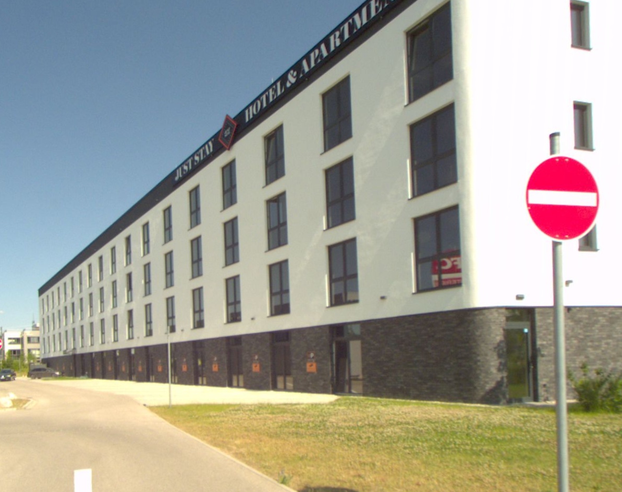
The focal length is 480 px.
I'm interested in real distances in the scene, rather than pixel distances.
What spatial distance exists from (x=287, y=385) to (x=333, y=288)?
526 cm

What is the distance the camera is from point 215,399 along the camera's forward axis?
19.4 m

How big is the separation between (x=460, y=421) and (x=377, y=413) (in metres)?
2.52

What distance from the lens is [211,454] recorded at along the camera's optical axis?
8008mm

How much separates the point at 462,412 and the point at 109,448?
9479 mm

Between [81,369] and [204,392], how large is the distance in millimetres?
35278

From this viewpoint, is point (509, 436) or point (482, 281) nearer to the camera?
point (509, 436)

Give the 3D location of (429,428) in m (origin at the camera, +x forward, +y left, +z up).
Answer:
(10.39, -2.42, -3.80)

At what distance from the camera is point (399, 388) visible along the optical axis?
56.6 feet

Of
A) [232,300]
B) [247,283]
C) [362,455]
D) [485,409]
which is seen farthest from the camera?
[232,300]

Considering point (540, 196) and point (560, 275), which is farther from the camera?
point (560, 275)

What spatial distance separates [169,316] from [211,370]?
7.41m

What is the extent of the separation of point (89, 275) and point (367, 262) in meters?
39.6

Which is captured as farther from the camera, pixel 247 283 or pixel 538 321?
pixel 247 283

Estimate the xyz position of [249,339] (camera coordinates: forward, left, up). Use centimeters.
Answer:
(2450, 315, -467)

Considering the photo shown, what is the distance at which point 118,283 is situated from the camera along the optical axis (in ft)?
135

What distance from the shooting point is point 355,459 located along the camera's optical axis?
24.2 ft

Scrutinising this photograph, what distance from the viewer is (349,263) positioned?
20.4 meters

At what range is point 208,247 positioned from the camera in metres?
28.6

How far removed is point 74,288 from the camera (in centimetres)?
5464

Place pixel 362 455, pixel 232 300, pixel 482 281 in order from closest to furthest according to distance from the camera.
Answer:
pixel 362 455
pixel 482 281
pixel 232 300

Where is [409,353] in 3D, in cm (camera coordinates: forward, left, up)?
(1722, -319, -366)

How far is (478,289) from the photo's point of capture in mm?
15833
